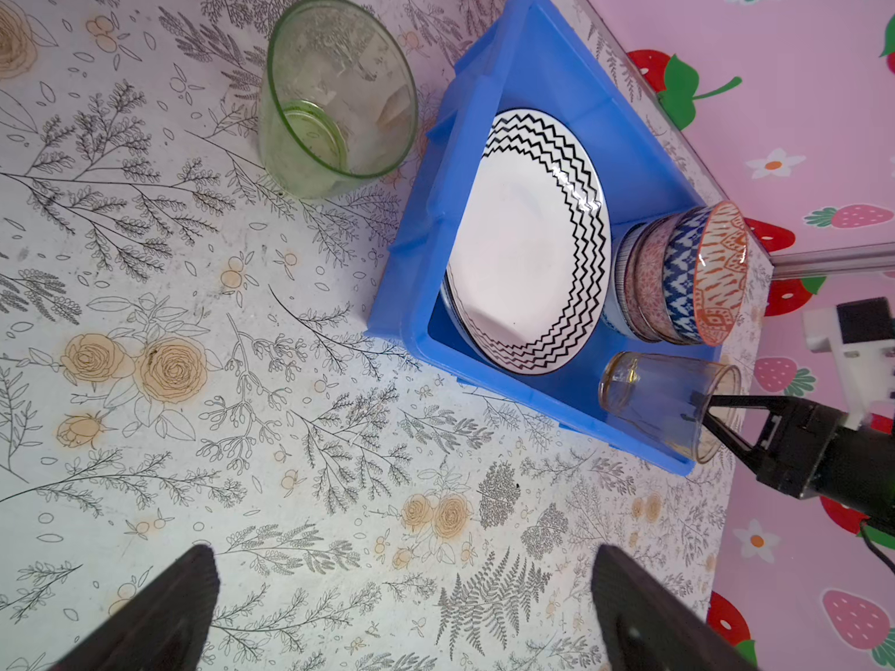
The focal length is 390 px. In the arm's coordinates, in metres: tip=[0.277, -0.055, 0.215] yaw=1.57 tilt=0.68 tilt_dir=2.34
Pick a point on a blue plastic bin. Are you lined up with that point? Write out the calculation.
Blue plastic bin: at (529, 64)
Where the gripper would land, going straight down: (251, 419)
Error right in the image: about 0.189 m
Error up in the image: about 0.249 m
Image right, in the arm's axes = (cos(yaw), sin(yaw)) = (cos(1.57), sin(1.57)) = (0.001, 1.000)
Image up, in the arm's axes = (-sin(yaw), cos(yaw)) = (-1.000, 0.001)
Move = error right * image right + error up * image up = 0.189 * (0.001, 1.000) + 0.249 * (-1.000, 0.001) = (-0.249, 0.189) m
Goal = tip + move = (0.277, -0.055) + (-0.249, 0.189) = (0.028, 0.134) m
Length of the move = sqrt((-0.249)^2 + 0.189^2) = 0.313 m
Lined up (within 0.02 m)? 0.313 >= 0.02, so no
